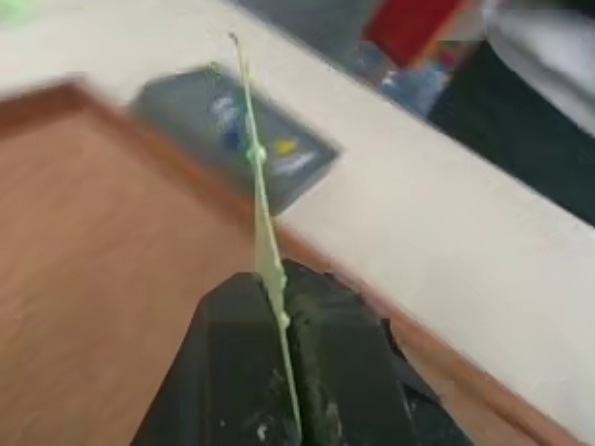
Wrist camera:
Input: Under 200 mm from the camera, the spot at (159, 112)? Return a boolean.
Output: False
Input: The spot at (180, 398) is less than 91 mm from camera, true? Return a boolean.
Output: True
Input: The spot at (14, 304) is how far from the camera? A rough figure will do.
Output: 198 mm
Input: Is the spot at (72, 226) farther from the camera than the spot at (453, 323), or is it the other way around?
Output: The spot at (453, 323)
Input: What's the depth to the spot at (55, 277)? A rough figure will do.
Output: 216 mm
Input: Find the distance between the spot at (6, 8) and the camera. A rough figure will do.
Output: 368 mm
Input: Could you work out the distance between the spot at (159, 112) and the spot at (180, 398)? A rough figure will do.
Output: 298 mm
